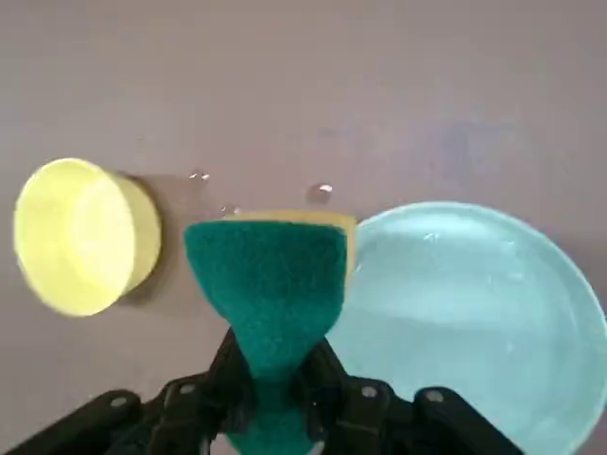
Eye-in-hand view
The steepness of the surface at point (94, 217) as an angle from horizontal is 4 deg.
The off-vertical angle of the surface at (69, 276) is 19 deg.
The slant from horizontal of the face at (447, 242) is 4 deg.
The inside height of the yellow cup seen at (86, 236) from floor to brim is 40 mm.
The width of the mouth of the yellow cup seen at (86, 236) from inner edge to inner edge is 109 mm.
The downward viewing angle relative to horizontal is 72 deg.
